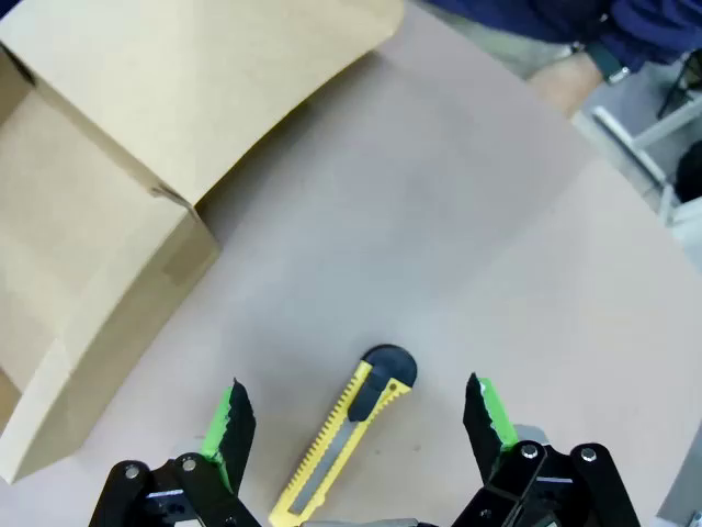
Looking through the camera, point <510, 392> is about 26 cm away.
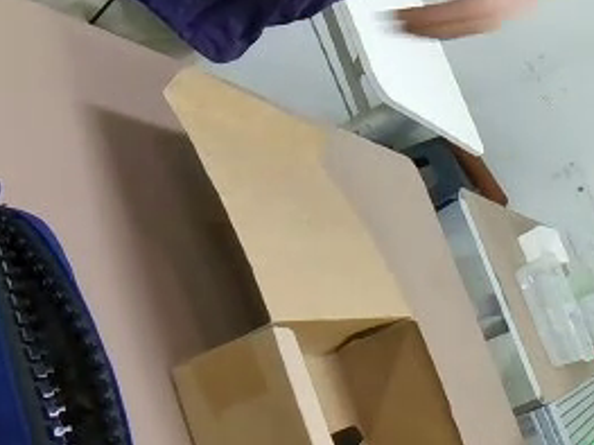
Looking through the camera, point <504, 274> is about 207 cm away.
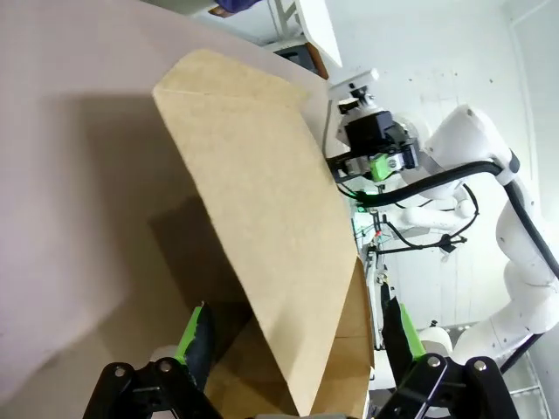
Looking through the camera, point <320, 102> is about 67 cm away.
